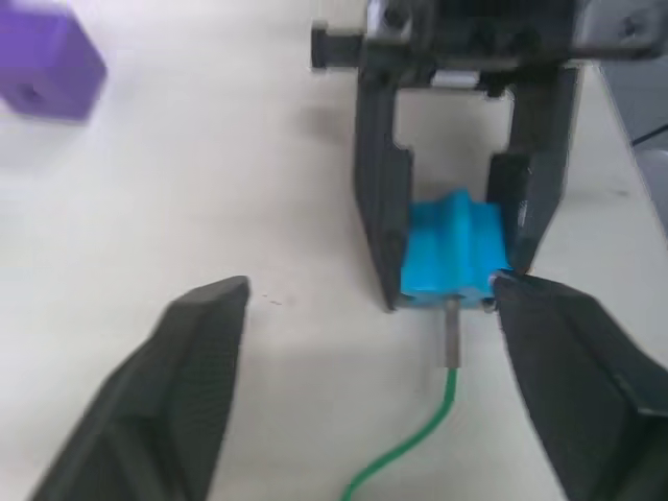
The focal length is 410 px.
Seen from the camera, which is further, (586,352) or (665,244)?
(665,244)

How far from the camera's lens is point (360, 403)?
0.12 metres

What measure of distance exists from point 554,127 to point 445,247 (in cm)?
4.5

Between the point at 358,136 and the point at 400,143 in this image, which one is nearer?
the point at 358,136

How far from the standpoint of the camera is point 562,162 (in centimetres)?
11.7

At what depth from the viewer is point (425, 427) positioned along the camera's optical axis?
12.0cm

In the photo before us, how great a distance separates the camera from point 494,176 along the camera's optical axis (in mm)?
134

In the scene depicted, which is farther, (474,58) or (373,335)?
(373,335)

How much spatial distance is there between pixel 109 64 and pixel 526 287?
7.70 inches

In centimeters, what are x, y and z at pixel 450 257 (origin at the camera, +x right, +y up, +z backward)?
(3.3, -0.2, -11.7)

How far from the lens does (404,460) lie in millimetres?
116

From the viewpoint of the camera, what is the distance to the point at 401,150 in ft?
0.38

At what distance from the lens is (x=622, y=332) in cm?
6.6

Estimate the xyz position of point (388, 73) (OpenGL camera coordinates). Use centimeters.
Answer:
(1.5, 4.8, -11.3)

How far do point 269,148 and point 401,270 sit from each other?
0.08m

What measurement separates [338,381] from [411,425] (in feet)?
0.08

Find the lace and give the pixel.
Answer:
(451, 336)

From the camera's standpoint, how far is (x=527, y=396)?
8.3 centimetres
